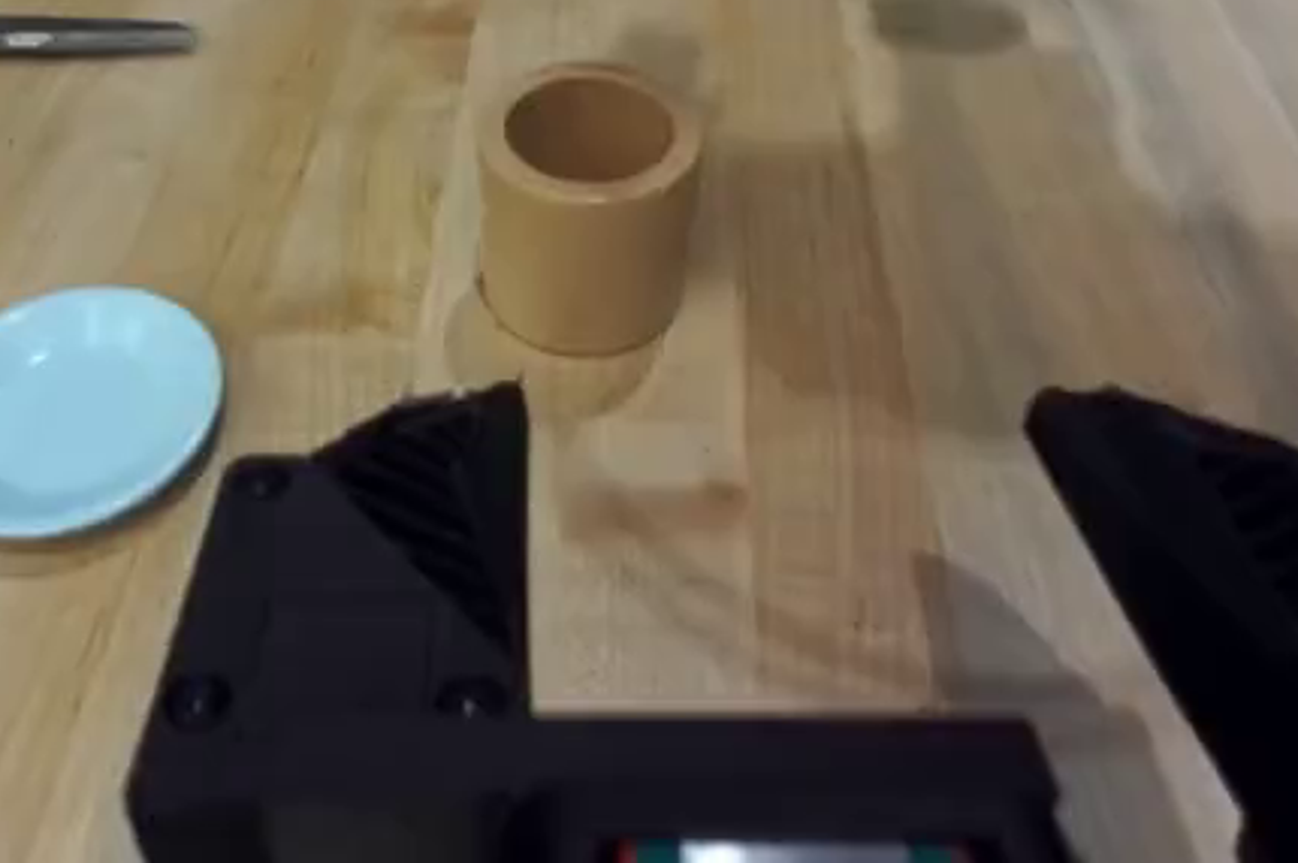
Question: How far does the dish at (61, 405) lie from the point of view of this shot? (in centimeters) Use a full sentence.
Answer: Seen from the camera, the dish at (61, 405) lies at a depth of 28.6 cm.

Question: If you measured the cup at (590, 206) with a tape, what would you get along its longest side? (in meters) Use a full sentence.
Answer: The longest measurement of the cup at (590, 206) is around 0.079 m.

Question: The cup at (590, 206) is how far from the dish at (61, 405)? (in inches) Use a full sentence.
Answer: The straight-line distance between the dish at (61, 405) and the cup at (590, 206) is 5.8 in.

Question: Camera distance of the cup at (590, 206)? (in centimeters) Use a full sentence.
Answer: From where the picture was taken, the cup at (590, 206) is about 26.3 cm away.

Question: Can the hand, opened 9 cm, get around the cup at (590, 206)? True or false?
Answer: True

